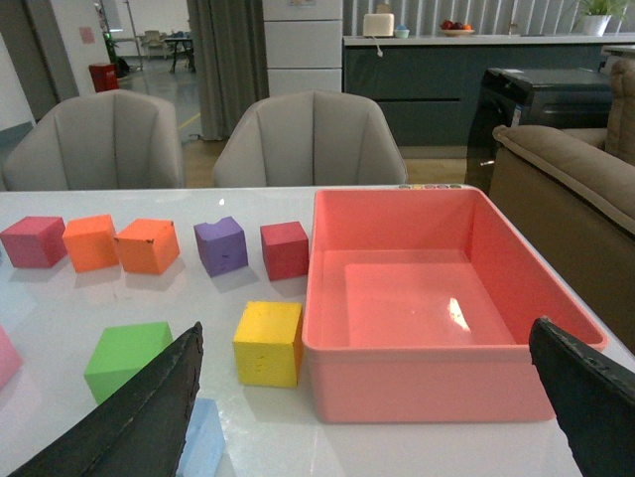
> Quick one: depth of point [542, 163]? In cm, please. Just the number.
135.2
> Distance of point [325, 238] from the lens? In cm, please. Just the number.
61.1
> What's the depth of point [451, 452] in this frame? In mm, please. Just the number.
344
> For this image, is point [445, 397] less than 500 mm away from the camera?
yes
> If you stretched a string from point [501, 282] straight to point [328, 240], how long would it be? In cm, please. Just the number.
25.6
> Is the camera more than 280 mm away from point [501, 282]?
yes
